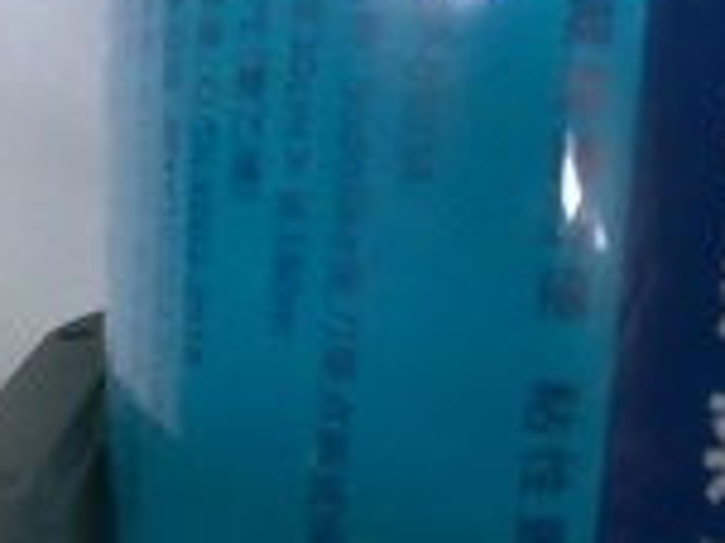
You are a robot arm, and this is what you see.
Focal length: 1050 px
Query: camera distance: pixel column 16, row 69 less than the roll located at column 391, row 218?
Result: No
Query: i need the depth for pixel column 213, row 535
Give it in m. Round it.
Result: 0.07 meters.
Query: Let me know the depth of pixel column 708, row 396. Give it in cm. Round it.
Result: About 6 centimeters from the camera.
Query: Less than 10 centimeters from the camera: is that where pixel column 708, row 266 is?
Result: Yes
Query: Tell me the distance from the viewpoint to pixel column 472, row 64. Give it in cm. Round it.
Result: Its depth is about 6 centimeters.
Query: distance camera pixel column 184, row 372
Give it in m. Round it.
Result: Maybe 0.07 meters.
